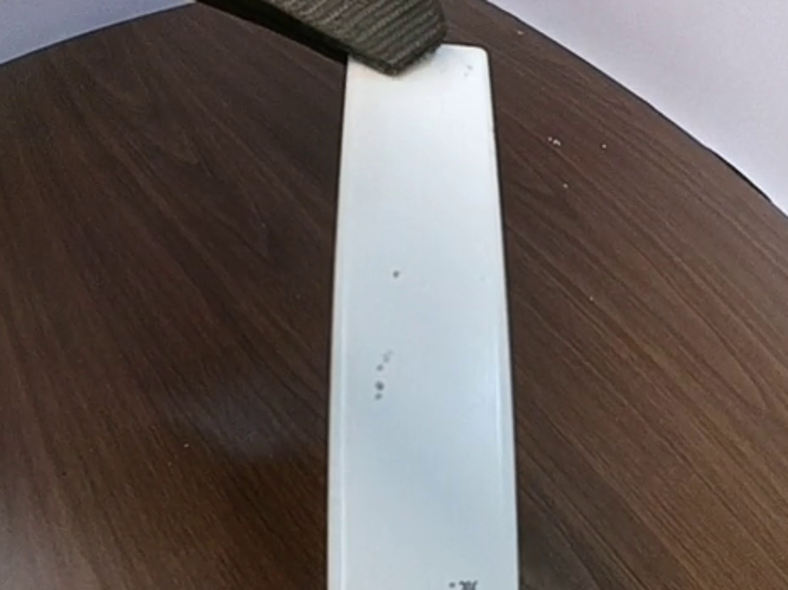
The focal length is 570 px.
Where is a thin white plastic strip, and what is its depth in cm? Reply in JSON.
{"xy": [424, 563], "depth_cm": 8.0}
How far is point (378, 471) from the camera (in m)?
0.085
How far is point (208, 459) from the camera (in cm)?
23.5
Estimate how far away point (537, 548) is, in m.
0.239
